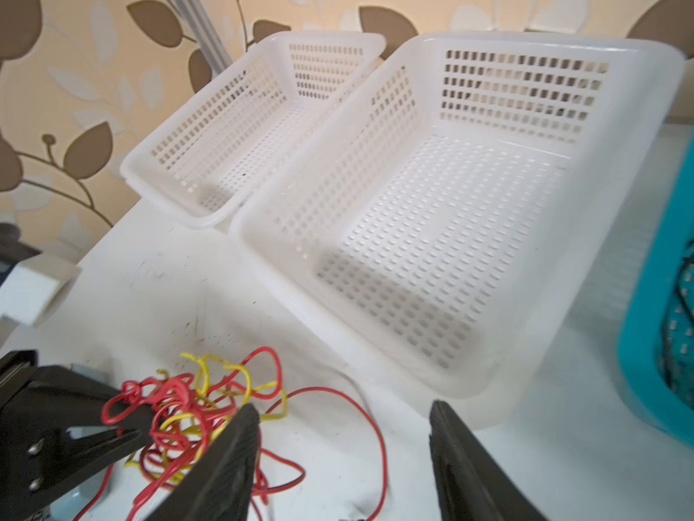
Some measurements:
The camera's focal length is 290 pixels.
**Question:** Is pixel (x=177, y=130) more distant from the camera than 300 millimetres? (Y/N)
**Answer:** Y

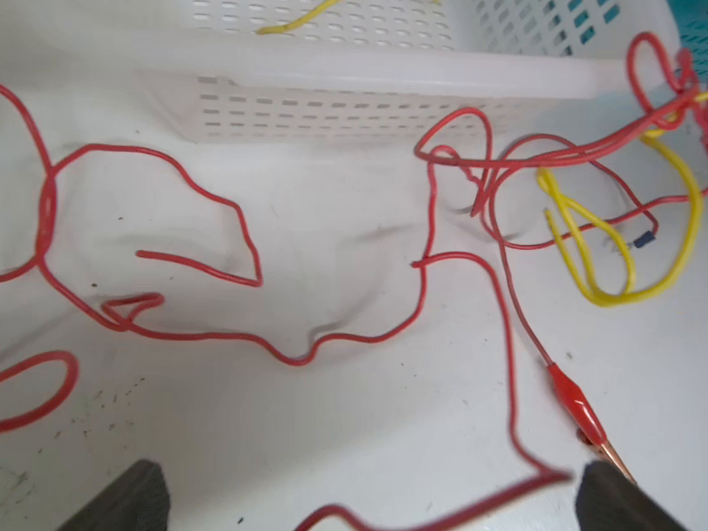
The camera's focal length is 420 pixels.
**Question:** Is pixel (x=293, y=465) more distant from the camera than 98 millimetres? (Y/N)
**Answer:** Y

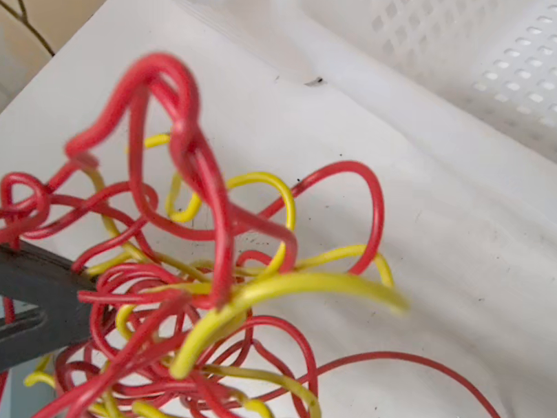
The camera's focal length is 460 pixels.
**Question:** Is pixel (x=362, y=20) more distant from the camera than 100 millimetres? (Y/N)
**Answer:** Y

